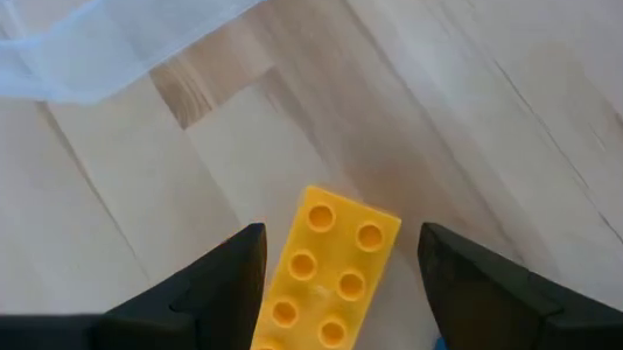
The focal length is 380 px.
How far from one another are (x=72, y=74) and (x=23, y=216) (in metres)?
0.064

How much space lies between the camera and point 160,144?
5.86 inches

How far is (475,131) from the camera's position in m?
0.131

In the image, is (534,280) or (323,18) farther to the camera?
(323,18)

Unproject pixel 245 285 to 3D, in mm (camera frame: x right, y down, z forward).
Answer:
(-14, 23, 80)

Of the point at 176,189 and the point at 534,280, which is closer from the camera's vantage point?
the point at 534,280

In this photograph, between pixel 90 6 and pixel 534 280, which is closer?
pixel 534 280

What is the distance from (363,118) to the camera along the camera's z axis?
13.7cm

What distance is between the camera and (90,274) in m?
0.153

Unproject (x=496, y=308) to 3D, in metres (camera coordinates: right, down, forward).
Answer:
(0.034, 0.025, 0.070)

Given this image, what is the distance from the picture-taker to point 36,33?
15.8 cm

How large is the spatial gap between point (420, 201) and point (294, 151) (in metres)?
0.049

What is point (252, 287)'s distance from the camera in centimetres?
8.7

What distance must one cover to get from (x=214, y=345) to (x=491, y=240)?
10.3cm

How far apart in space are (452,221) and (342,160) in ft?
0.144

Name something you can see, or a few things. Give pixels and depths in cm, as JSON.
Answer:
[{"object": "yellow block", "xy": [322, 291], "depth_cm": 11.7}]

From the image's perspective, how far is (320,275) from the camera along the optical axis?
0.383 feet

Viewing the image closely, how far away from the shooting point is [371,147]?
0.447ft
